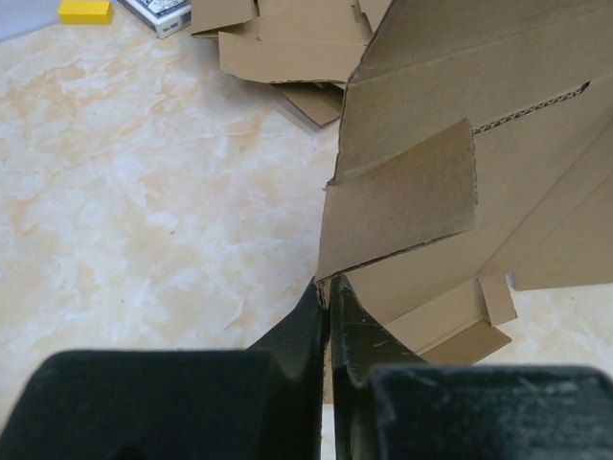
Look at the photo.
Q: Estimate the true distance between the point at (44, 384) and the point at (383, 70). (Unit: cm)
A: Around 8.2 centimeters
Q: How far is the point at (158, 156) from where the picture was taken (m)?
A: Around 0.378 meters
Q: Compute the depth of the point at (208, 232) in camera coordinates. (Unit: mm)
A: Around 342 millimeters
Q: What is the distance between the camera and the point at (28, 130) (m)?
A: Around 0.388 meters
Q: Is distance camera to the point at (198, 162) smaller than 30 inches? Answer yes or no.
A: Yes
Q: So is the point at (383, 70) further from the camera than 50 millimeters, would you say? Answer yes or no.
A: Yes
